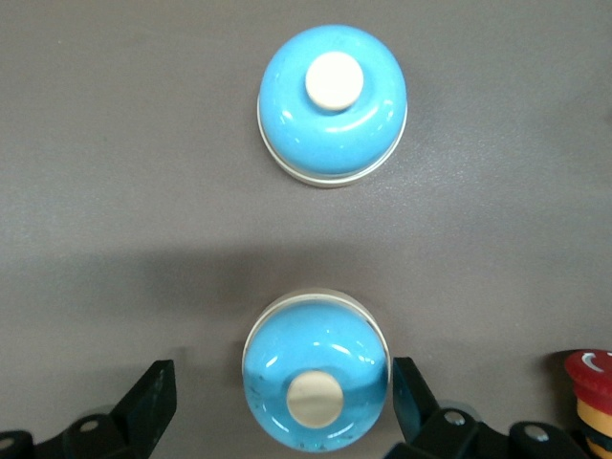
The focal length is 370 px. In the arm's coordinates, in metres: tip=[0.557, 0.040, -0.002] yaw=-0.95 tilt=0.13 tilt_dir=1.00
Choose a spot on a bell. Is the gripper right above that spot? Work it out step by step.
Bell: at (316, 378)
Where the gripper would land: (283, 365)
Error right in the image ≈ 0.015 m
Error up in the image ≈ 0.007 m (measured parallel to the ground, though from here the point appears below the landing spot)
Image right, in the arm's axes = (cos(yaw), sin(yaw)) = (cos(-0.95), sin(-0.95)) = (0.582, -0.813)
Image up, in the arm's axes = (-sin(yaw), cos(yaw)) = (0.813, 0.582)
Move = error right · image right + error up · image up = 0.015 · (0.582, -0.813) + 0.007 · (0.813, 0.582) = (0.014, -0.008) m
Goal = tip + move = (0.557, 0.040) + (0.014, -0.008) = (0.571, 0.032) m
Distance to move = √(0.014² + (-0.008)²) = 0.016 m
Lined up (within 0.02 m)? 0.016 < 0.02, so yes
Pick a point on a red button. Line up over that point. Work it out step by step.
Red button: at (592, 383)
Where the gripper would land: (283, 365)
Error right in the image ≈ 0.121 m
Error up in the image ≈ -0.001 m
Image right, in the arm's axes = (cos(yaw), sin(yaw)) = (cos(-0.95), sin(-0.95)) = (0.582, -0.813)
Image up, in the arm's axes = (-sin(yaw), cos(yaw)) = (0.813, 0.582)
Move = error right · image right + error up · image up = 0.121 · (0.582, -0.813) + (-0.001) · (0.813, 0.582) = (0.070, -0.099) m
Goal = tip + move = (0.557, 0.040) + (0.070, -0.099) = (0.627, -0.059) m
Distance to move = √(0.070² + (-0.099)²) = 0.121 m
Lined up before moving (within 0.02 m)? 0.121 ≥ 0.02, so no
